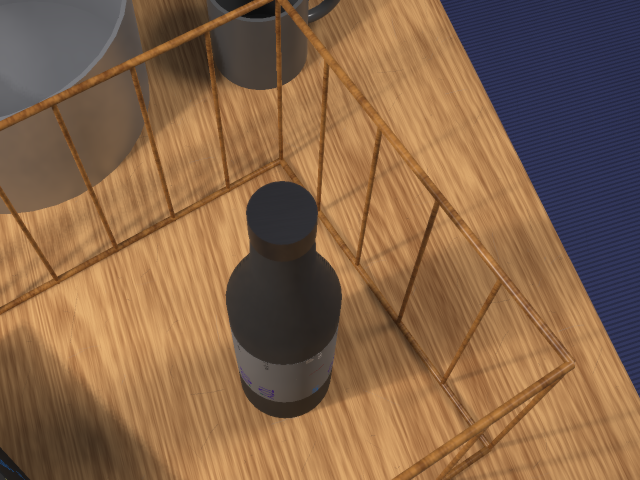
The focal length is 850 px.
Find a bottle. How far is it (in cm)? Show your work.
Location: (284, 304)
Endpoints: (226, 299), (341, 299)
Size in the image = 341 - 226 = 115 px
True size ≈ 5.8 cm
Depth = focal length × true size / size in the image = 850 × 5.8 / 115 = 42.9 cm
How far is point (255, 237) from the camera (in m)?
0.35
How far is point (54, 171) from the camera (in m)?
0.58
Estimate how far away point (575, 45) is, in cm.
181.6
